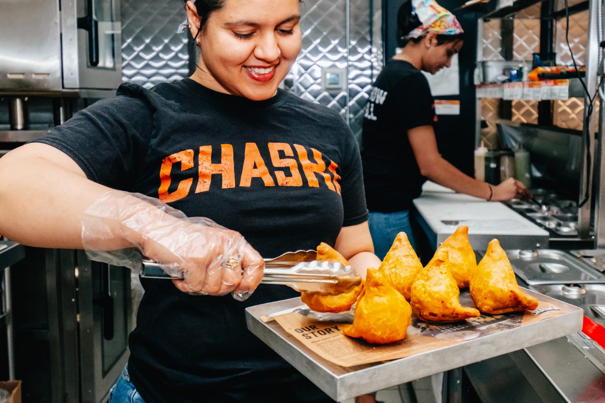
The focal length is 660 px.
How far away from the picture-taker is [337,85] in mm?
4612

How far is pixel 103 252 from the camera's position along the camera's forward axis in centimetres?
105

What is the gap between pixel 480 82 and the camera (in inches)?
160

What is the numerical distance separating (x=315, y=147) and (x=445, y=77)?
3.44m

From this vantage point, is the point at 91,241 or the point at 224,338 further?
the point at 224,338

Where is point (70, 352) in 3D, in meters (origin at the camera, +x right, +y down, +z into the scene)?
(-1.11, 0.72, 3.22)

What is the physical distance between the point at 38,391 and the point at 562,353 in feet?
8.27

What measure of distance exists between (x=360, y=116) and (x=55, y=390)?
2623 mm

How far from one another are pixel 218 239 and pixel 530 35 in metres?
4.24

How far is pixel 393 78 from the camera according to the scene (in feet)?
10.9

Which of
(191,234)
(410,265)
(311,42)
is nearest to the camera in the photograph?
(191,234)

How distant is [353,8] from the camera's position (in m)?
4.58

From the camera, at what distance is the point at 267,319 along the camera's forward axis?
4.06 feet

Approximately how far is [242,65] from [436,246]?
1.93m

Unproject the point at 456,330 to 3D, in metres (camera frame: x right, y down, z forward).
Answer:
(0.29, 0.24, 1.26)

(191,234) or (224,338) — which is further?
(224,338)

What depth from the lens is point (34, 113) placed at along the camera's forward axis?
3395 millimetres

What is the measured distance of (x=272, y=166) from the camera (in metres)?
1.30

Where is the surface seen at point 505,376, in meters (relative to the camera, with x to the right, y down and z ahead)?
(0.55, 0.47, 1.79)

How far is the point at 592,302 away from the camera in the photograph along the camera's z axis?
1.89 meters

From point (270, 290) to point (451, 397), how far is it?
4.43 ft

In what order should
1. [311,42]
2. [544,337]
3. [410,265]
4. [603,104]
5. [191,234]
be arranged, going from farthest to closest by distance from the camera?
[311,42] → [603,104] → [410,265] → [544,337] → [191,234]

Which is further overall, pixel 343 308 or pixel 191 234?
pixel 343 308
